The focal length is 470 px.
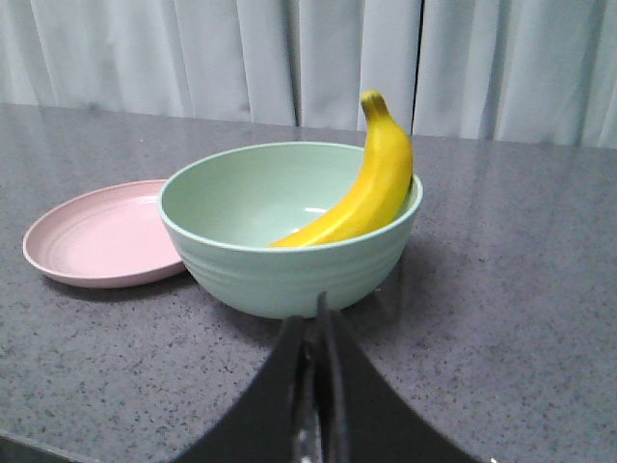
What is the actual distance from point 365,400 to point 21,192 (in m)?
0.646

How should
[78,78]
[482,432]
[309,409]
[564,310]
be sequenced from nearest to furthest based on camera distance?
[309,409]
[482,432]
[564,310]
[78,78]

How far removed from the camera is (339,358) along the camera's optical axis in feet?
0.294

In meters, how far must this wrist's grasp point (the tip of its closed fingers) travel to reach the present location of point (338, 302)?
0.209

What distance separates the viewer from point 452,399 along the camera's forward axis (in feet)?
0.981

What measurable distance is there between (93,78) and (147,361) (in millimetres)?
756

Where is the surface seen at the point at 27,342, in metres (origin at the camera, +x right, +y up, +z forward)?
(-0.207, -0.091, 0.356)

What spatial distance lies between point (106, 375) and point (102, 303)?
8.6 centimetres

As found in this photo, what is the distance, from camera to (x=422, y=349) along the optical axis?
338mm

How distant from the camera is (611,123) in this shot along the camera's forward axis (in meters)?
0.673

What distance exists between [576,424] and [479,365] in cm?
6.4

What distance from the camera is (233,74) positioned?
82.2 centimetres

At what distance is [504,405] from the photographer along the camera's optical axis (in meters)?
0.294

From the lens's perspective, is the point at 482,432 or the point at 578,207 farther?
the point at 578,207

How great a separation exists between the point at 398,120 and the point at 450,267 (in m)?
0.396

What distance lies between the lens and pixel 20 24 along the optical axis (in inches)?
35.62

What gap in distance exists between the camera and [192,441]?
0.278 meters

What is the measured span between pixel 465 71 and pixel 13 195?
63.9 cm

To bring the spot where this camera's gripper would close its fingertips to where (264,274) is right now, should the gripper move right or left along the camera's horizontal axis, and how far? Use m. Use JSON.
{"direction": "left", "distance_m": 0.028}

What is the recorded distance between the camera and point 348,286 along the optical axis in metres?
0.311

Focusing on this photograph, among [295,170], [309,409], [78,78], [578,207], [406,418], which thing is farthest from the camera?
[78,78]

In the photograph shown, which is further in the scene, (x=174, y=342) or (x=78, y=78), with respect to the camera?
(x=78, y=78)

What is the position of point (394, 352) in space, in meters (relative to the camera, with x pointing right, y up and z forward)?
(0.063, -0.093, 0.336)

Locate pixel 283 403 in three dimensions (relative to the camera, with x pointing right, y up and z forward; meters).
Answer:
(-0.003, -0.029, 0.075)

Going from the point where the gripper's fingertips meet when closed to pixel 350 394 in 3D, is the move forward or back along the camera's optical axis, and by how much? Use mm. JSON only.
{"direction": "back", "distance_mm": 39}

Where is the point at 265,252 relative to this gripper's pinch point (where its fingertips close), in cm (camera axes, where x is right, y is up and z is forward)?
(-2.6, 1.3, 16.1)
